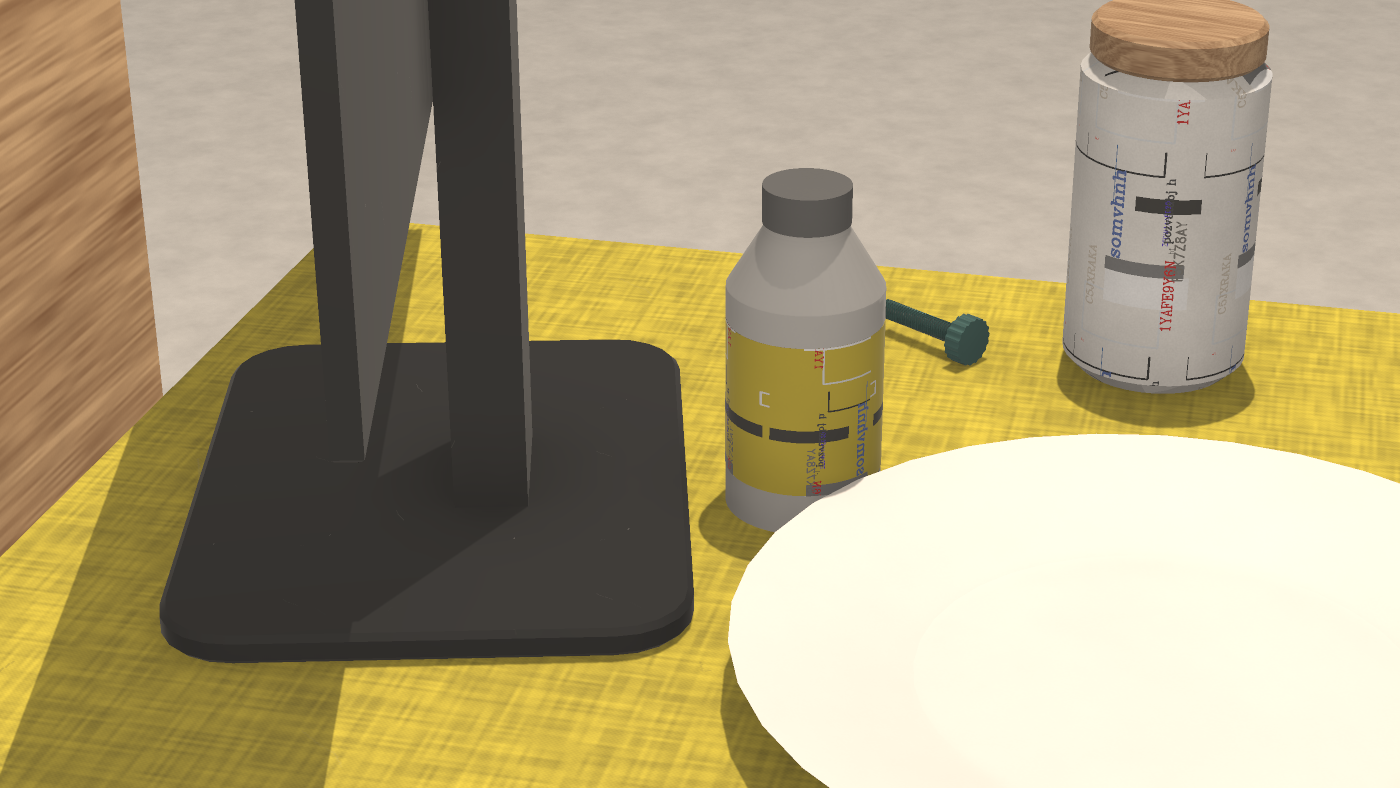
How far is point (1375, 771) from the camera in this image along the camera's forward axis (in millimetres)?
710

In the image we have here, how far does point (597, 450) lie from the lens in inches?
34.67

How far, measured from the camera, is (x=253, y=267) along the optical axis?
10.345 feet

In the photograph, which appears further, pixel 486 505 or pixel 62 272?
pixel 62 272

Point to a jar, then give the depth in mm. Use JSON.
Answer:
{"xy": [1166, 192], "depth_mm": 902}

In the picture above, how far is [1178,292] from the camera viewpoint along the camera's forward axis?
0.919m

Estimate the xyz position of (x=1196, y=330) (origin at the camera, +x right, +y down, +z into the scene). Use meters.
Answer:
(0.185, -0.024, 0.927)

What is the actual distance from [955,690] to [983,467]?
121mm

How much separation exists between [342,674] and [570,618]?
72mm

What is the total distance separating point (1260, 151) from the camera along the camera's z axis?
2.995 feet

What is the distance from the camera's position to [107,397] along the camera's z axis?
113.2 cm

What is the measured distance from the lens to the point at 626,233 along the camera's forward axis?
325.2 centimetres

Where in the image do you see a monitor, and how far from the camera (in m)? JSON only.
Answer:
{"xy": [413, 520], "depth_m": 0.834}

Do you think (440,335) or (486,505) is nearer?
(486,505)

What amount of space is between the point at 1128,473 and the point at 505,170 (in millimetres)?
239

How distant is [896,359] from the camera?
0.972m

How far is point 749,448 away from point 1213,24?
23.6cm

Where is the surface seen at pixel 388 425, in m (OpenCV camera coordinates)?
(-0.113, 0.011, 0.899)

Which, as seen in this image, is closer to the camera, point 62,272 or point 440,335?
point 440,335
